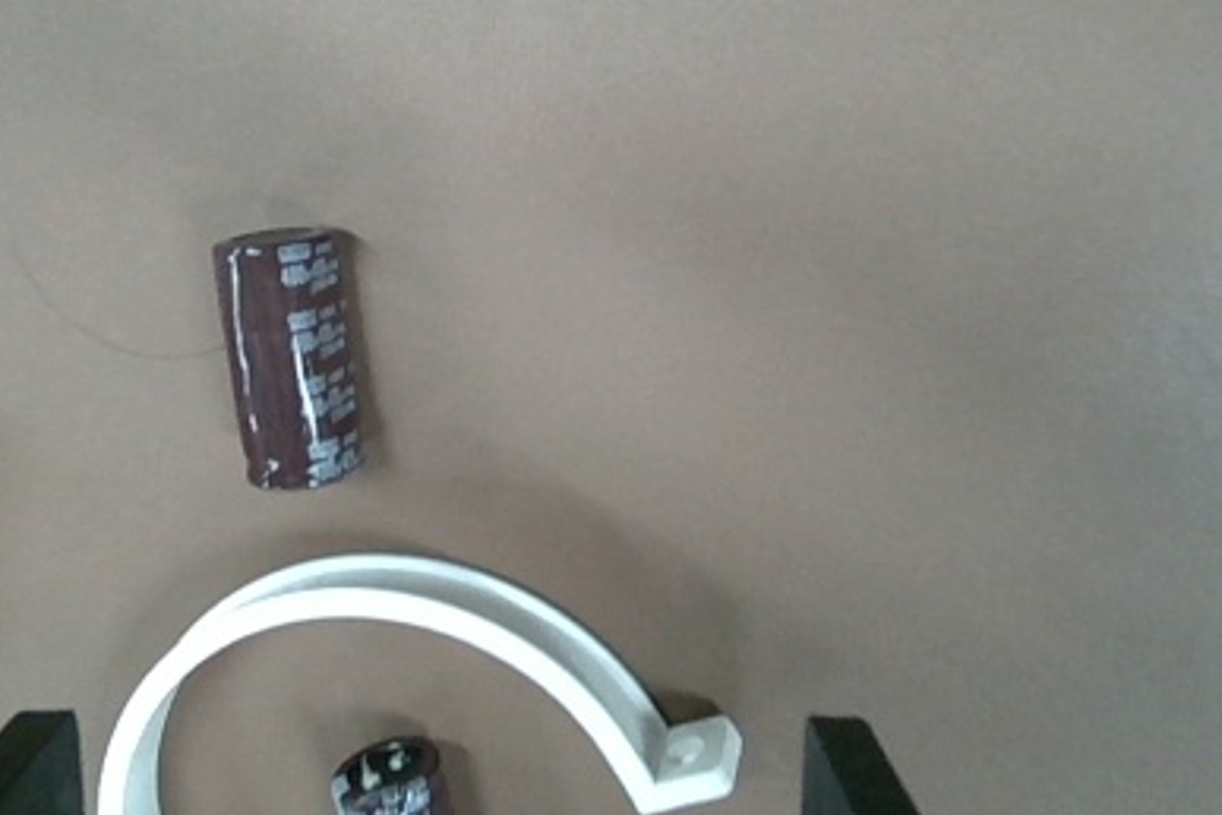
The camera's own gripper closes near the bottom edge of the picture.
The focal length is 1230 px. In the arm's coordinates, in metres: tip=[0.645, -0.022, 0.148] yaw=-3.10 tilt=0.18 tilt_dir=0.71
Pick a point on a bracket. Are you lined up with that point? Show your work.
Bracket: at (396, 608)
Going straight down, the gripper lands at: (565, 441)
Error right in the image ≈ -0.041 m
Error up in the image ≈ -0.038 m
Image right, in the arm's axes = (cos(yaw), sin(yaw)) = (cos(-3.10), sin(-3.10)) = (-0.999, -0.042)
Image up, in the arm's axes = (-sin(yaw), cos(yaw)) = (0.042, -0.999)
Move = error right × image right + error up × image up = -0.041 × (-0.999, -0.042) + (-0.038) × (0.042, -0.999) = (0.039, 0.040) m
Goal = tip + move = (0.645, -0.022) + (0.039, 0.040) = (0.684, 0.018) m
Length of the move = √(0.039² + 0.040²) = 0.056 m
Lined up (within 0.02 m)? 0.056 ≥ 0.02, so no
